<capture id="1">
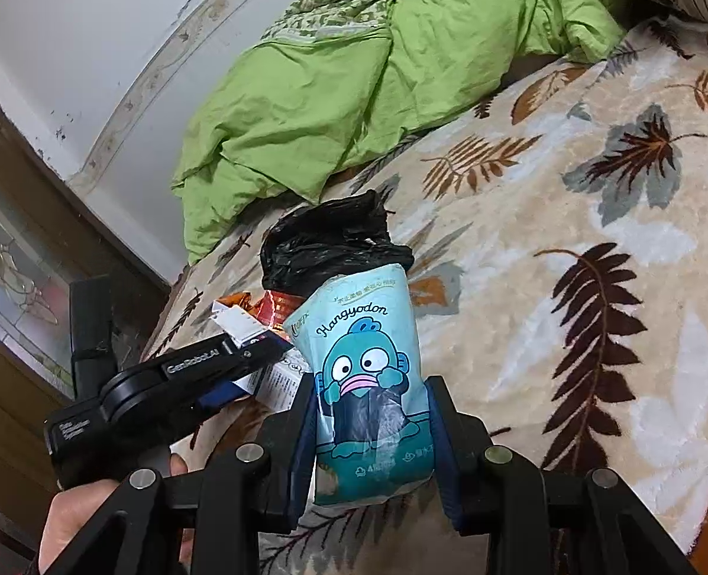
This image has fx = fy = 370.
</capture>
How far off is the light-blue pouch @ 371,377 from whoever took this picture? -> 104 millimeters.
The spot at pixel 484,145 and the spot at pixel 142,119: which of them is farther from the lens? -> The spot at pixel 142,119.
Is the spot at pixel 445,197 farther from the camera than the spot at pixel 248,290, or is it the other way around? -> The spot at pixel 248,290.
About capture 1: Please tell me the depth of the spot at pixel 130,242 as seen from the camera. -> 1149 millimeters.
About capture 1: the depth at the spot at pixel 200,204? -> 783 millimeters.
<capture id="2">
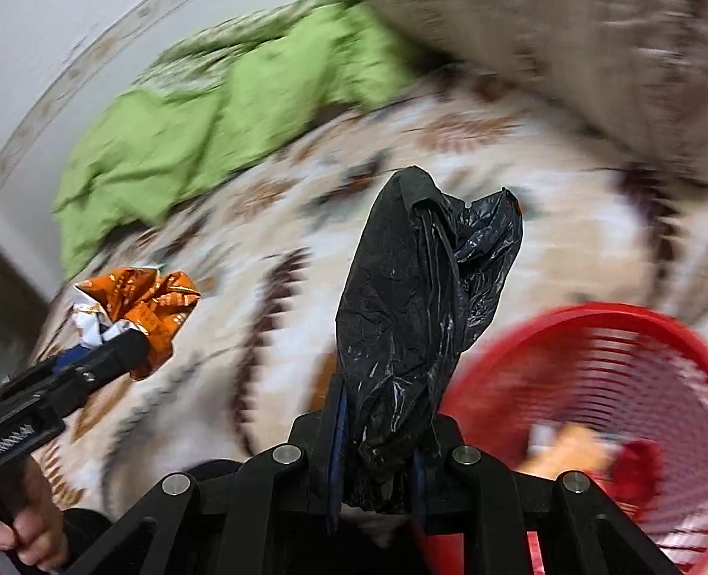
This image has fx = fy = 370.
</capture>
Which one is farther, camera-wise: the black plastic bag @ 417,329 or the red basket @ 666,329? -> The red basket.
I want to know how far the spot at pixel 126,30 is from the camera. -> 726 millimeters.
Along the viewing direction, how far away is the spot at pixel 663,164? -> 236 millimeters.
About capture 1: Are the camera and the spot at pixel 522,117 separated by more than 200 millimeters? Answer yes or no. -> Yes.
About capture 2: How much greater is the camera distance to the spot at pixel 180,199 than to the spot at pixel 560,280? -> 503 millimeters.
